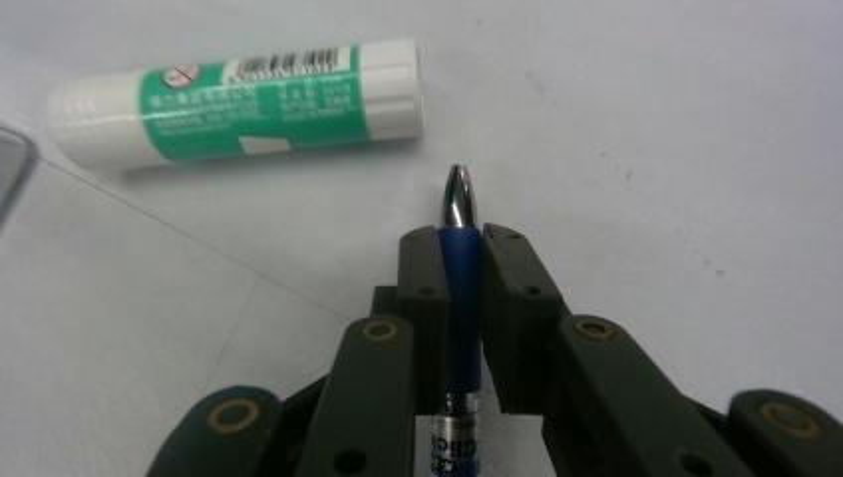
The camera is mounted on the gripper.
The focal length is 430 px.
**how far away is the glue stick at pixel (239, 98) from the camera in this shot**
The glue stick at pixel (239, 98) sits about 10.8 cm away.

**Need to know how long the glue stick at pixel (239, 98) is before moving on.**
9.7 cm or so.

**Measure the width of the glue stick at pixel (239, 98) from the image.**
Approximately 2.4 cm.

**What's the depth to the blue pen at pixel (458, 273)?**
Looks like 9.2 cm.

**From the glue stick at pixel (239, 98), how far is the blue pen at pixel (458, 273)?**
That's roughly 7.0 cm.

